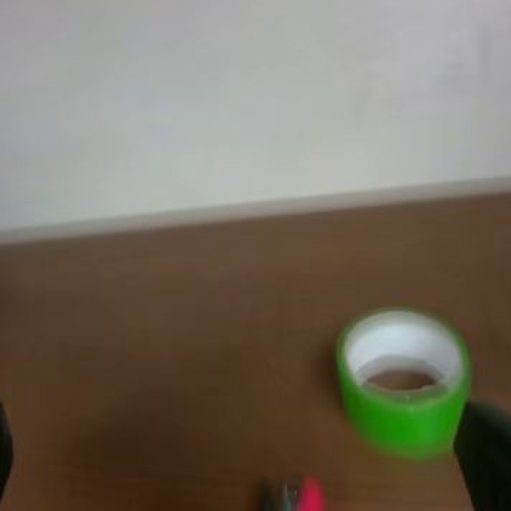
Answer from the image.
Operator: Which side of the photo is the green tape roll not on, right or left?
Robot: left
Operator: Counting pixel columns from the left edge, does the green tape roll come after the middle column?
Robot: yes
